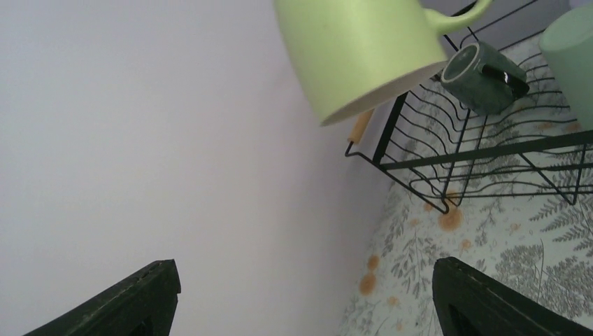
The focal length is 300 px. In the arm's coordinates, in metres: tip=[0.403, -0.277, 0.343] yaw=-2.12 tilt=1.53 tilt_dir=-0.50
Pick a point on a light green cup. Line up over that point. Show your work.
Light green cup: pixel (567, 38)
Spot straight below the gripper: below the picture
Gap right in the picture ≈ 0.202 m
Gap up in the picture ≈ 0.256 m
Picture right, in the arm's axes = (cos(yaw), sin(yaw)) = (cos(-2.12), sin(-2.12)) = (-0.522, -0.853)
Picture up, in the arm's axes = (-sin(yaw), cos(yaw)) = (0.853, -0.522)
Move = gap right · picture right + gap up · picture up = 0.202 · (-0.522, -0.853) + 0.256 · (0.853, -0.522) = (0.113, -0.306) m
New position = tip + move = (0.403, -0.277) + (0.113, -0.306) = (0.516, -0.583) m
Length of the move = √(0.113² + (-0.306)²) = 0.326 m
Lined up already (within 0.02 m)? 0.326 ≥ 0.02, so no
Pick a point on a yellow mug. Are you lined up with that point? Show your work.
Yellow mug: pixel (365, 48)
Spot straight below the gripper: below the picture
Gap right in the picture ≈ 0.063 m
Gap up in the picture ≈ 0.091 m
Picture right, in the arm's axes = (cos(yaw), sin(yaw)) = (cos(-2.12), sin(-2.12)) = (-0.522, -0.853)
Picture up, in the arm's axes = (-sin(yaw), cos(yaw)) = (0.853, -0.522)
Move = gap right · picture right + gap up · picture up = 0.063 · (-0.522, -0.853) + 0.091 · (0.853, -0.522) = (0.045, -0.101) m
New position = tip + move = (0.403, -0.277) + (0.045, -0.101) = (0.448, -0.378) m
Length of the move = √(0.045² + (-0.101)²) = 0.111 m
Lined up (within 0.02 m)? 0.111 ≥ 0.02, so no
